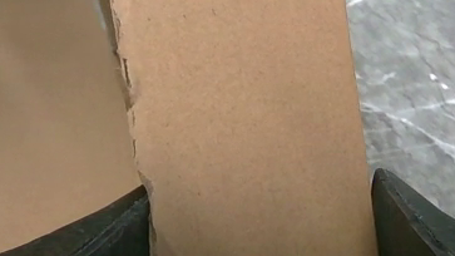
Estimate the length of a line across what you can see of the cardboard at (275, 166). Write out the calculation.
Physical span ~ 5.5 cm
Endpoints: (147, 184), (364, 154)
Span in the image = sqrt((364 - 147)**2 + (184 - 154)**2) = 219 px
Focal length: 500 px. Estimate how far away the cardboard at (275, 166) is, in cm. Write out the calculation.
Distance from the camera = focal length * physical span / span in the image = 500 * 5.5 / 219 = 12.6 cm
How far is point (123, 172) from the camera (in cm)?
28.7
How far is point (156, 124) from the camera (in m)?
0.116
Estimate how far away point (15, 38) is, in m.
0.272
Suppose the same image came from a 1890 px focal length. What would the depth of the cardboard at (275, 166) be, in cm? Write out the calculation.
Distance from the camera = focal length * physical span / span in the image = 1890 * 5.5 / 219 = 47.5 cm
